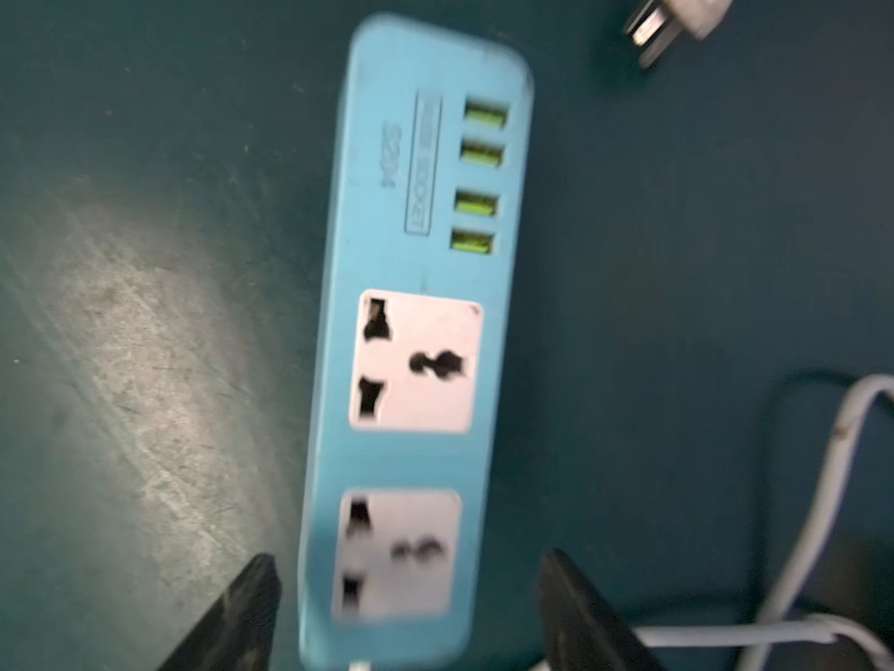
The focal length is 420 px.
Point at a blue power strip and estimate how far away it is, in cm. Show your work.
Position in the image: (434, 114)
Edges: (318, 341), (502, 360)
Size in pixels = sqrt((502 - 318)**2 + (360 - 341)**2) = 185 px
Physical size ~ 4.9 cm
Depth = focal length * physical size / size in pixels = 420 * 4.9 / 185 = 11.1 cm
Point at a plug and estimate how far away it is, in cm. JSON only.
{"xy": [648, 34], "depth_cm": 18.2}
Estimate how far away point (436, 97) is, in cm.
10.5
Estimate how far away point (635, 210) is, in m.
0.190
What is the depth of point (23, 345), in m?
0.163
